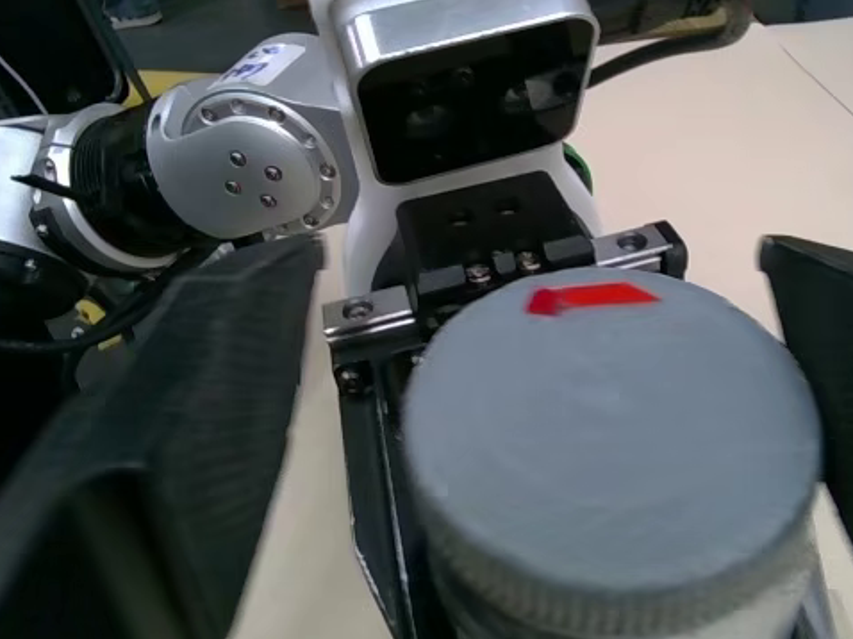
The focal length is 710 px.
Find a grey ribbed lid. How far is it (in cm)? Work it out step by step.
Pixel: (614, 461)
Opposite edges: (407, 452), (819, 452)
Size in pixels = 819 - 407 = 412 px
Real size ≈ 4.2 cm
Distance = focal length · real size / size in pixels = 710 · 4.2 / 412 = 7.2 cm
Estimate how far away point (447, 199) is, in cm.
13.8
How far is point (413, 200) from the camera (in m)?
0.14
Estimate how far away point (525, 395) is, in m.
0.07
